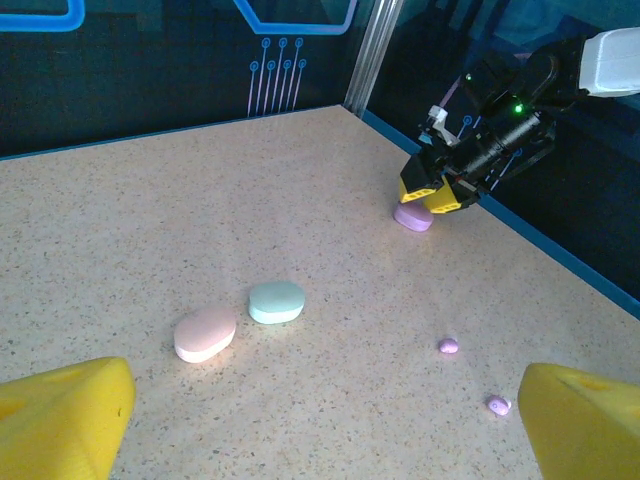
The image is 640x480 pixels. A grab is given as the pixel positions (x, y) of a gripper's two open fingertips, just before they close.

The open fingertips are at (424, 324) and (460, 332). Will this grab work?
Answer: No

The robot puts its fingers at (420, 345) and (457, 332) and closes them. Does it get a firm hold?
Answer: No

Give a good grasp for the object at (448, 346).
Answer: [[443, 335], [449, 362]]

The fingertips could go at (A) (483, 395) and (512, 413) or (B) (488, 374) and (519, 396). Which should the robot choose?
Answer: A

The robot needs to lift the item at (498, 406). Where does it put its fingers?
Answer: [[483, 389], [512, 423]]

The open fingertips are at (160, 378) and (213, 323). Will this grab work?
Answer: No

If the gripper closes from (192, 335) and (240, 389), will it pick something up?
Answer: No

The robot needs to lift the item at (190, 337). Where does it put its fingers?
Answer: [[160, 356], [243, 321]]

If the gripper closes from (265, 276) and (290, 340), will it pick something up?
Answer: Yes

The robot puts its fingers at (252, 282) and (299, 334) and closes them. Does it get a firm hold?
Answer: Yes

